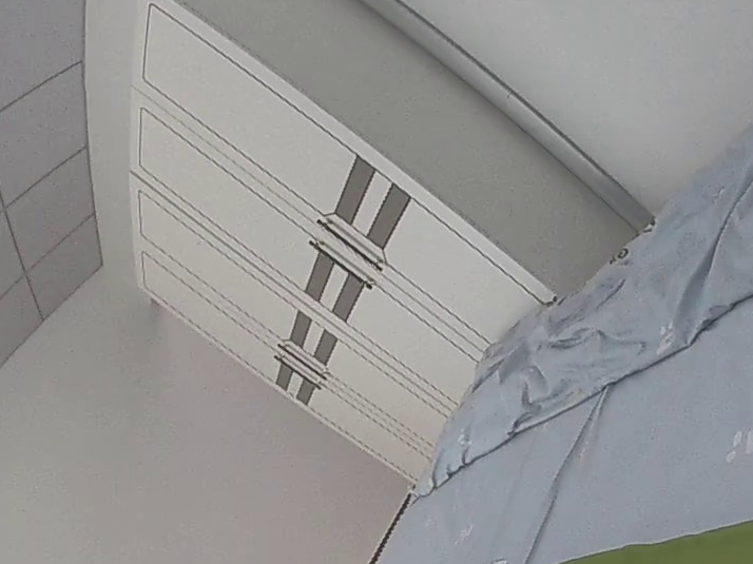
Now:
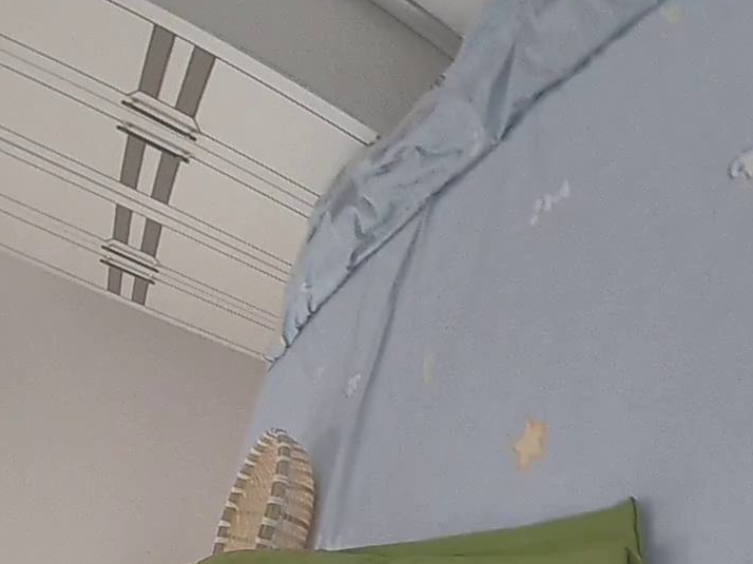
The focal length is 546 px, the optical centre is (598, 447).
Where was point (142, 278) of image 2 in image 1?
[310, 382]
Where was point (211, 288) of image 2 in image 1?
[373, 406]
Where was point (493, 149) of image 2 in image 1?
[681, 351]
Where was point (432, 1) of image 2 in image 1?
[620, 171]
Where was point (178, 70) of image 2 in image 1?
[374, 202]
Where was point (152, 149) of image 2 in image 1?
[339, 268]
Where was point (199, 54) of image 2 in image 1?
[396, 192]
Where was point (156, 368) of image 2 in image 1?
[307, 461]
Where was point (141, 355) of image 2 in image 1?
[296, 446]
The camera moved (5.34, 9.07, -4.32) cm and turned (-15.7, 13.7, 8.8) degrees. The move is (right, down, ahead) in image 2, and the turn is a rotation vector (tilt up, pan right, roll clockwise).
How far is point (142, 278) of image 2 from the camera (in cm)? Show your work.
Same point in image 1: (310, 382)
Lens distortion: too large to triangulate
Depth ≈ 177.8 cm
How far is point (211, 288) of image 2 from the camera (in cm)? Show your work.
Same point in image 1: (373, 406)
Lens distortion: too large to triangulate
Depth ≈ 185.7 cm
